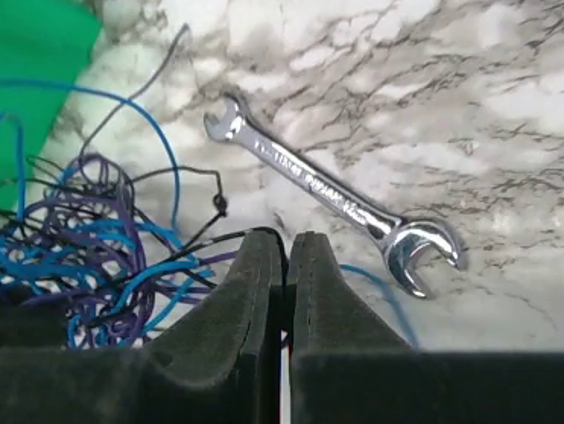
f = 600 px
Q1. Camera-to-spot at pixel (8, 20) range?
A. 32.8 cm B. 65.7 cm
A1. A

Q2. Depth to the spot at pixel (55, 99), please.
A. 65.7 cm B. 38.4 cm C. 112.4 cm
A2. B

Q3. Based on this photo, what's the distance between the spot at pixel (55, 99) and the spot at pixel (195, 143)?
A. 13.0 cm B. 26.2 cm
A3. A

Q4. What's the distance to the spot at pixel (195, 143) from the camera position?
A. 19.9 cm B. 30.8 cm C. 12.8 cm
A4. B

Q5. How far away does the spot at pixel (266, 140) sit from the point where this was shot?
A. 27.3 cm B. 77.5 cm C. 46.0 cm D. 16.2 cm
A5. A

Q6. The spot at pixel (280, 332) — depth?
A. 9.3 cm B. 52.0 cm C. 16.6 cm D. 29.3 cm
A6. A

